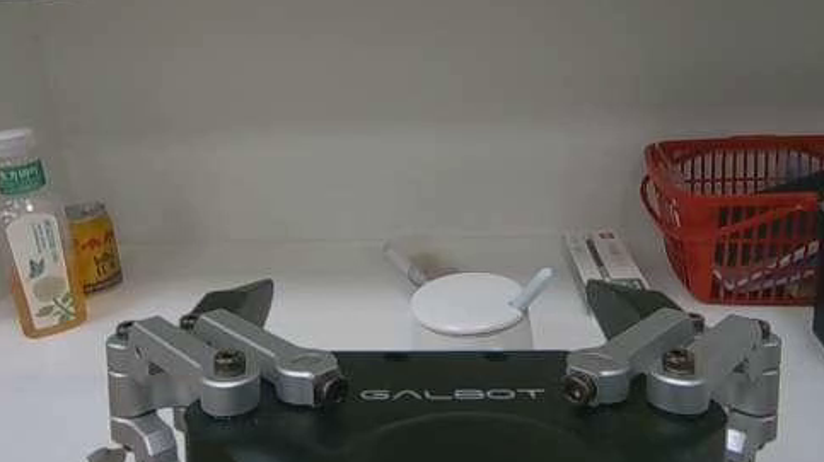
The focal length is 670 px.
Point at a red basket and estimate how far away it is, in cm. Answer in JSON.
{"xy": [741, 244], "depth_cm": 57.3}
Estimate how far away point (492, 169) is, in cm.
76.2
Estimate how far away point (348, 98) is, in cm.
76.4
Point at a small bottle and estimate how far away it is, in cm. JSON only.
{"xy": [31, 224], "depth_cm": 61.7}
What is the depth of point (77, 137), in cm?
82.8
